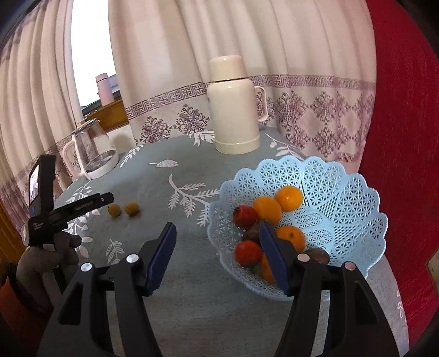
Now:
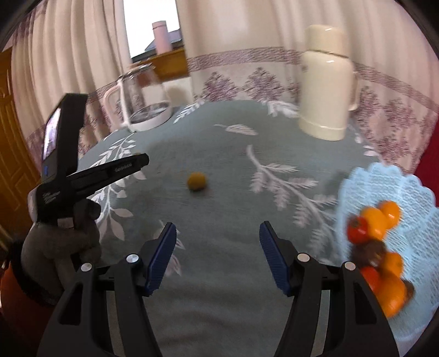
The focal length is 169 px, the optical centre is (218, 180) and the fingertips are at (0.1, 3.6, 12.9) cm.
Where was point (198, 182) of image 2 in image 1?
[132, 208]
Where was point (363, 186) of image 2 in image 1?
[253, 182]
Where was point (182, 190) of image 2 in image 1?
[123, 217]
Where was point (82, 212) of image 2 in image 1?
[60, 239]
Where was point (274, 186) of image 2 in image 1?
[185, 201]
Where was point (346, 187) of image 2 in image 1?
[225, 187]
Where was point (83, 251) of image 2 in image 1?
[63, 268]
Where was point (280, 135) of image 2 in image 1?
[197, 160]
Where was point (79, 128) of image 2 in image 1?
[53, 180]
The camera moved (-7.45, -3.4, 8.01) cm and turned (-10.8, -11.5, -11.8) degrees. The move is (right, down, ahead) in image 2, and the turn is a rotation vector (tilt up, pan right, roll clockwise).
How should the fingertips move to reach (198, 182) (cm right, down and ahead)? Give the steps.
Match in image 1: (132, 208)
Lens distortion: too large to triangulate
Depth by eye: about 23.1 cm
Right of the camera = (x - centre x) * depth / focal length = (198 - 218) * 23.1 / 169 = -2.7 cm
Down from the camera = (y - centre y) * depth / focal length = (182 - 180) * 23.1 / 169 = 0.3 cm
Offset = (right, down, depth) - fingertips = (-2.7, 0.3, 23.1) - (0.1, 3.6, 12.9) = (-2.8, -3.3, 10.2) cm
Between the fingers? no
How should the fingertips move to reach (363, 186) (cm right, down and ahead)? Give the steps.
Match in image 1: (253, 182)
Lens distortion: too large to triangulate
Depth by eye: about 15.2 cm
Right of the camera: about 18.0 cm
Down from the camera: about 0.7 cm
Offset = (right, down, depth) - fingertips = (18.0, 0.7, 15.2) - (0.1, 3.6, 12.9) = (17.9, -2.9, 2.3) cm
Between the fingers? no
